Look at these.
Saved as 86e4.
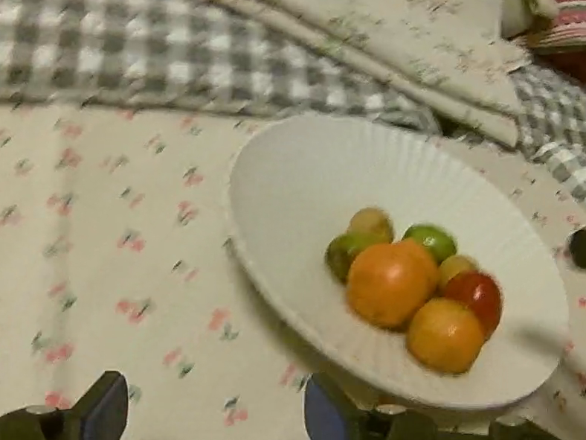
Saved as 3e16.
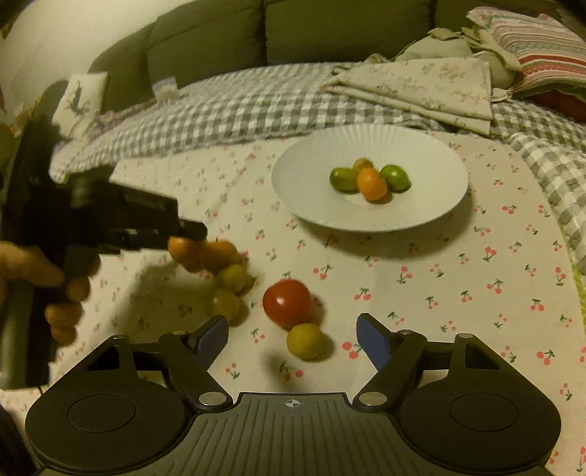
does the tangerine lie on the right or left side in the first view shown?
right

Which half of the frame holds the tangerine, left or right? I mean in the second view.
left

